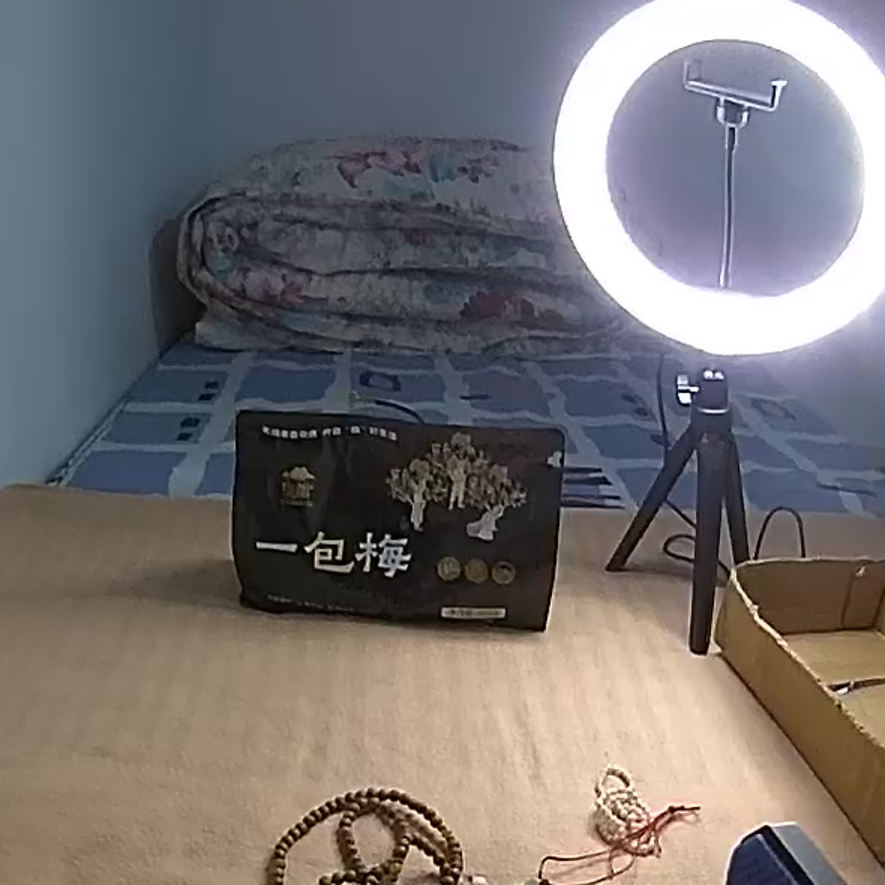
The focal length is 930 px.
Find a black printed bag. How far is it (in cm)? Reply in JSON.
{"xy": [401, 531], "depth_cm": 66.6}
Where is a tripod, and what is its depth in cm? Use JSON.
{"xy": [710, 461], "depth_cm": 65.1}
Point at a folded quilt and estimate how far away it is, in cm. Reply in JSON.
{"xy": [378, 246], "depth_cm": 134.6}
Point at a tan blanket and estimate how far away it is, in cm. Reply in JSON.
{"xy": [108, 696], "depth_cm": 58.9}
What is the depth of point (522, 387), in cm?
127.7
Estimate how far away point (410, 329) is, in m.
1.401
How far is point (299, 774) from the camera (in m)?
0.528
